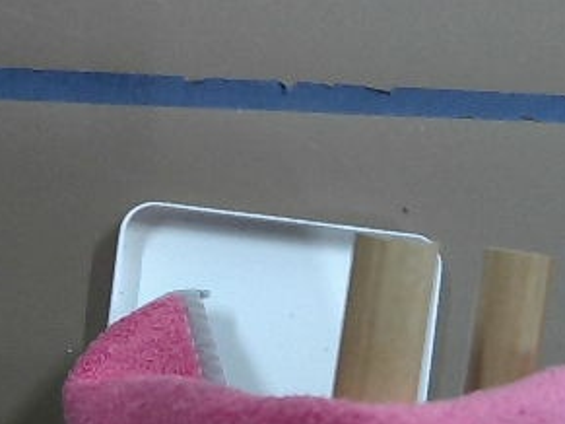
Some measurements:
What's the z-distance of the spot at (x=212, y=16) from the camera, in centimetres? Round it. Depth: 29 centimetres.
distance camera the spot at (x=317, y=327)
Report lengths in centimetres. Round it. Roughly 30 centimetres from the viewpoint.
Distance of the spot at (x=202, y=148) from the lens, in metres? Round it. Approximately 0.29 metres.
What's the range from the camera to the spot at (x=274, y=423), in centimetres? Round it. The depth is 13 centimetres.
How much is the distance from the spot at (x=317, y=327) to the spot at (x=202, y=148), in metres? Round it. About 0.07 metres.
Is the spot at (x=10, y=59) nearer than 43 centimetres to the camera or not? yep
